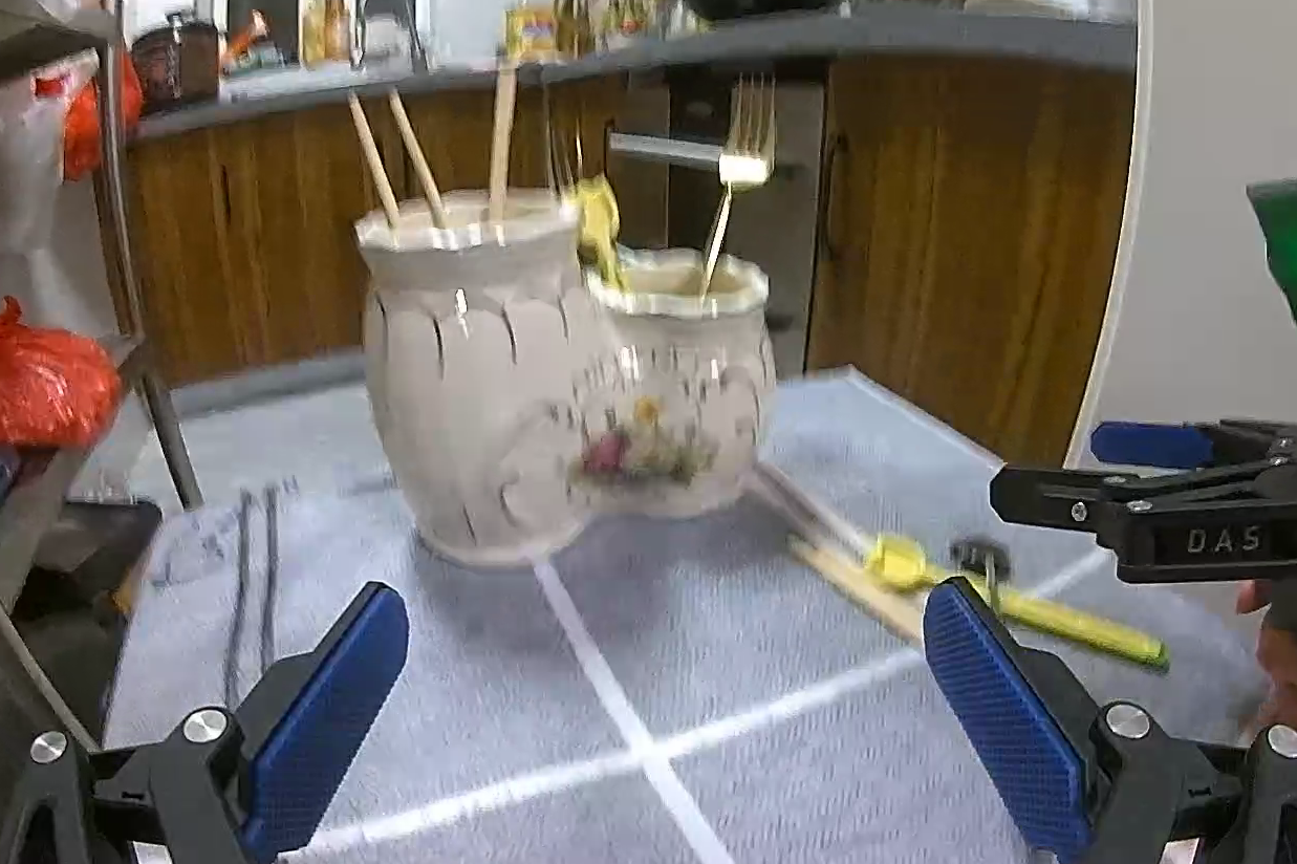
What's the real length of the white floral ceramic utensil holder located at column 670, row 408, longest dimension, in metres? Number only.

0.125

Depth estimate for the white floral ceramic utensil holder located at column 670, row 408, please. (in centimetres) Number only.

24.8

